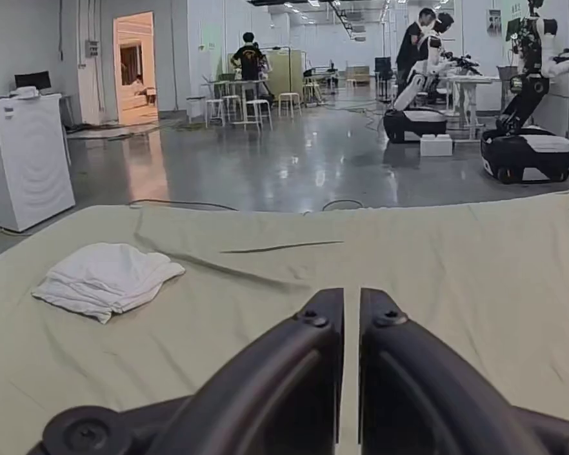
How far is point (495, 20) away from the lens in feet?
14.234

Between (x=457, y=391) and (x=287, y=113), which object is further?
(x=287, y=113)

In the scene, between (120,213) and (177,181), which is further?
(177,181)

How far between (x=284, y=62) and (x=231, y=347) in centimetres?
650.8

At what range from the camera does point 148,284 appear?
0.685 m

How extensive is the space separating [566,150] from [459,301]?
2.391m

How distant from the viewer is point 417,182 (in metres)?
2.606

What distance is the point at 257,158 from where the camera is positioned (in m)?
3.750

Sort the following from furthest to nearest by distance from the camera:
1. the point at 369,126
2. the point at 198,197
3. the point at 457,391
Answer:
the point at 369,126
the point at 198,197
the point at 457,391

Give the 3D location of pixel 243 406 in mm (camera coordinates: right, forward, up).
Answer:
(-9, 68, -36)

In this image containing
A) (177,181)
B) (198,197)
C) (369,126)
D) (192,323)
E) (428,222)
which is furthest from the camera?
(369,126)

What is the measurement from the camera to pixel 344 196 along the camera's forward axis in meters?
2.530

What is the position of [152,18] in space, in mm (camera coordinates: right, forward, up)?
(-2776, 6127, 3863)

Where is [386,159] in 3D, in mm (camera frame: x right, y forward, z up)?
(948, 3266, 619)

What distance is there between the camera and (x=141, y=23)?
6.339 m

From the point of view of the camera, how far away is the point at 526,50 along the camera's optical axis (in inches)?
79.60

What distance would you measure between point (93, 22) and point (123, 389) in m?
7.903

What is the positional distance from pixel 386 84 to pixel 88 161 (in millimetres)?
5024

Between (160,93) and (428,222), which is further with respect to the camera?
(160,93)

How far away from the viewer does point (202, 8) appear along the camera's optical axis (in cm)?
622.9

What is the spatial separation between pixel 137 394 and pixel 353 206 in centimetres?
204.2

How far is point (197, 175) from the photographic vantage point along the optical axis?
3.319 metres

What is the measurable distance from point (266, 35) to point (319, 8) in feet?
3.912
